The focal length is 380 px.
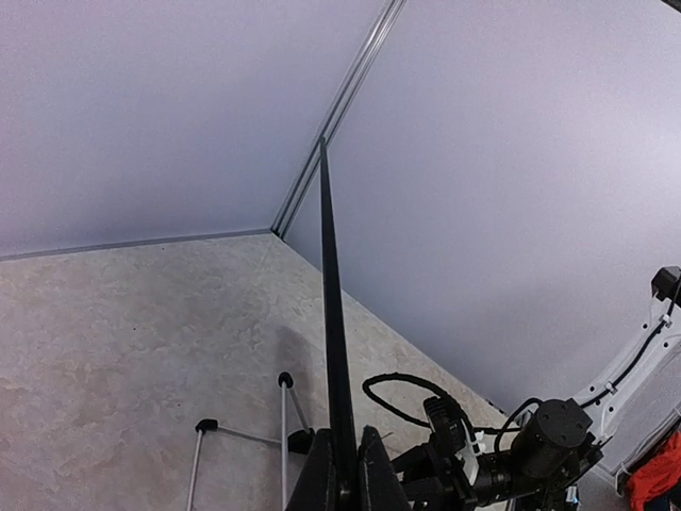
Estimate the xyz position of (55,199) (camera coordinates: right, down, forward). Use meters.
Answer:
(-0.414, -0.082, 0.431)

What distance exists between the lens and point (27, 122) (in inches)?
13.25

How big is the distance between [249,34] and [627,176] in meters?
0.721

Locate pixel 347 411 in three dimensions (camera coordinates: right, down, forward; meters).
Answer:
(0.001, 0.040, 0.092)

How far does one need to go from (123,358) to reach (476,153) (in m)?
0.696

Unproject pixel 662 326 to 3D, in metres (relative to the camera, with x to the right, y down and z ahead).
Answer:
(0.375, 0.082, 0.322)

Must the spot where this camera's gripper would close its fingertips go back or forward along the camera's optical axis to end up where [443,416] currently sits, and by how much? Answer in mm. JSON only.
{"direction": "forward", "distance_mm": 186}

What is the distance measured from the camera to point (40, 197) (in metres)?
0.408

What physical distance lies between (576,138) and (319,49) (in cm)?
53.4

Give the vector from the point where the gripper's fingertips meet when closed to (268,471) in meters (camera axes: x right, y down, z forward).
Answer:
(-0.078, 0.176, 0.254)

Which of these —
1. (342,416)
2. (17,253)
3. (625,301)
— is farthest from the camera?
(625,301)

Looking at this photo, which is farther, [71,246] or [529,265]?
[529,265]

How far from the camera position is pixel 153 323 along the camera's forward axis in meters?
0.448

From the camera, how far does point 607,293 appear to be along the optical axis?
595 millimetres

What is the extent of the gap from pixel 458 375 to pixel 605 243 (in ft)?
1.358

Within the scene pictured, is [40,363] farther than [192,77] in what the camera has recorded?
No

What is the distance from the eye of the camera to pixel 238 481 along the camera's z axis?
31.8cm

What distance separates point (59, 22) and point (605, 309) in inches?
38.42

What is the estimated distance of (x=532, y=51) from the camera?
24.02 inches

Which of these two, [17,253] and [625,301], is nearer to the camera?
[17,253]

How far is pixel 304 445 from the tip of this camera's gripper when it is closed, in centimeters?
34.3

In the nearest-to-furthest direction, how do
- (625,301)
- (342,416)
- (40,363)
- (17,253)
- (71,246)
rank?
1. (342,416)
2. (40,363)
3. (17,253)
4. (71,246)
5. (625,301)

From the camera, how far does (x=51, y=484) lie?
0.684ft

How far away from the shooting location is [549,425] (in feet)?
0.918

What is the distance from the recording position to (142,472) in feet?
0.896

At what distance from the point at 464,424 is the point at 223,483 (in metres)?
0.234

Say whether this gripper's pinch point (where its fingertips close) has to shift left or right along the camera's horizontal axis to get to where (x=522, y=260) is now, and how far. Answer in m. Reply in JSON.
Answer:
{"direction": "right", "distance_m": 0.353}
